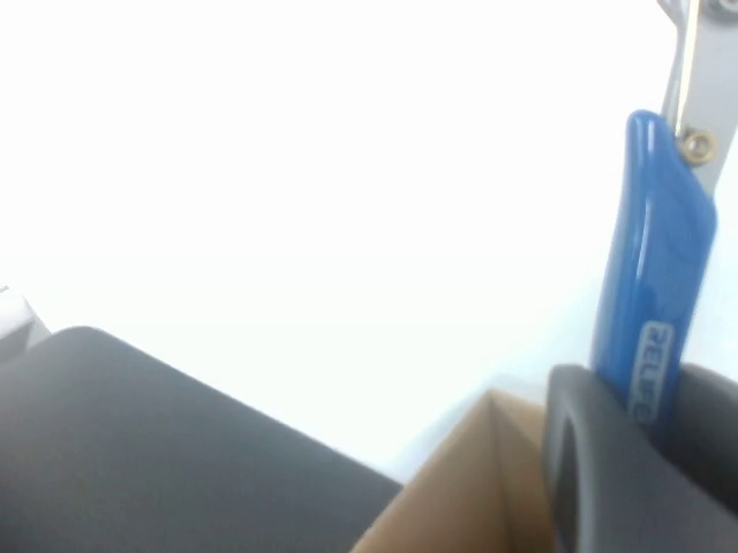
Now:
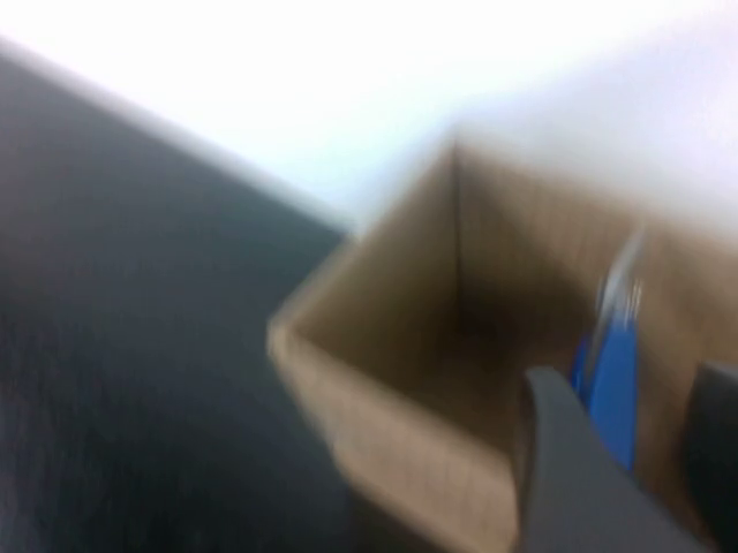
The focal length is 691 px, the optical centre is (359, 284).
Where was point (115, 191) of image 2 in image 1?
[194, 473]
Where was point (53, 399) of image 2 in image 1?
out of view
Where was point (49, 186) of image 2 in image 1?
[136, 470]
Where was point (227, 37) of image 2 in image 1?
[298, 338]
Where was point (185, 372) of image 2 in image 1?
out of view
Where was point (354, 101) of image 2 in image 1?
[404, 385]
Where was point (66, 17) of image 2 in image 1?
[164, 328]
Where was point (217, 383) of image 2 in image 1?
out of view
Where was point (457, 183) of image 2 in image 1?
[496, 452]
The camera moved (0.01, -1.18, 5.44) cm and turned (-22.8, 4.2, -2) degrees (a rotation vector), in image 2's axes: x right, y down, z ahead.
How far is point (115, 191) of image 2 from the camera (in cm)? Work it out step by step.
In image 1: (194, 473)
Lens distortion: small
Without the rotation = (194, 473) rotated by (22.8, -4.2, 2) degrees = (142, 187)
Shift in x = 142 − 115 = 27 px
Pixels from centre = 142 − 359 = -217 px
Depth = (focal length × move right − pixels from centre × move ahead) / shift = (691 × 0.01 − (-217) × 5.44) / 27 = (6.91 − (-1180.48)) / 27 = 1187.39 / 27 = 44.0 cm
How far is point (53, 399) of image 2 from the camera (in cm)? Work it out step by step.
In image 1: out of view, so can't triangulate
Depth ≈ 34.5 cm
